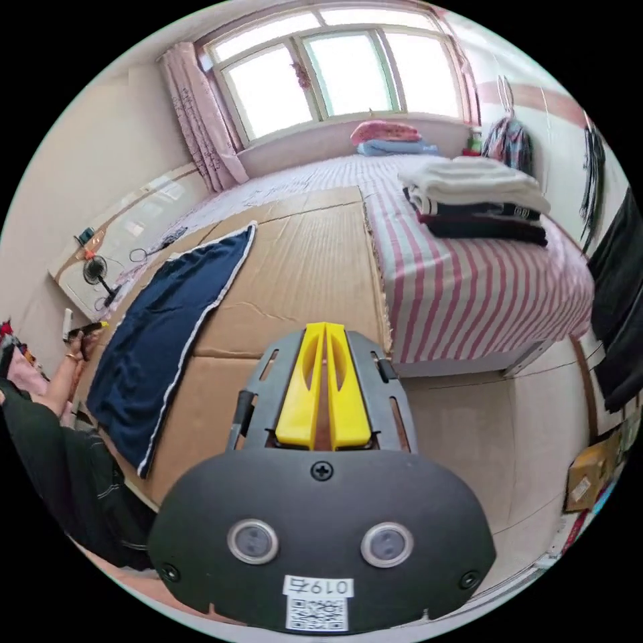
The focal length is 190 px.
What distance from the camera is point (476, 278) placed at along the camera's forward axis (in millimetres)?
282

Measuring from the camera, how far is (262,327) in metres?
0.27

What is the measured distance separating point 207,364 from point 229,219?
78.4cm

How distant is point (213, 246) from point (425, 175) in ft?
1.97

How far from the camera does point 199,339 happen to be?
28.7 centimetres

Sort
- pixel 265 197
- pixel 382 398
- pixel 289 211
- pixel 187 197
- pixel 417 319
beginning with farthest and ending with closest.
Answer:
pixel 187 197, pixel 265 197, pixel 289 211, pixel 417 319, pixel 382 398

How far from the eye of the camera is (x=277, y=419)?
0.212ft

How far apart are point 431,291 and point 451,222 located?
171 mm

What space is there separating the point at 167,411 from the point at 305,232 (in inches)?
18.34

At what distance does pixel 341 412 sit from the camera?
67mm

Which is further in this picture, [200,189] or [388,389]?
[200,189]

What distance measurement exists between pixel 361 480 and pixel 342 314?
21.9 centimetres

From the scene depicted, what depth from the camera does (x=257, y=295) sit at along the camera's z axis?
317 millimetres

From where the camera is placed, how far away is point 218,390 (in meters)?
0.22

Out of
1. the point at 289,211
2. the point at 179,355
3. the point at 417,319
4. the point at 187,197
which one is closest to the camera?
the point at 179,355

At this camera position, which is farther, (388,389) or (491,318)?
(491,318)

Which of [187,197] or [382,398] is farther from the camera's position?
[187,197]

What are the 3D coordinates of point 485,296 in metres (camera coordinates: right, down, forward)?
(0.321, -0.062, 0.292)

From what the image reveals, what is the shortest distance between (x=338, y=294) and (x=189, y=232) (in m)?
1.34

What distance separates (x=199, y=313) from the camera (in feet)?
1.06

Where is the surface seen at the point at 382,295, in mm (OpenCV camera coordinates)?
(83, -46, 257)

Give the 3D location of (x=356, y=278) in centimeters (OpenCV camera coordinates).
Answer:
(5.1, -7.6, 28.6)

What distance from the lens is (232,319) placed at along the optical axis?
0.971 ft
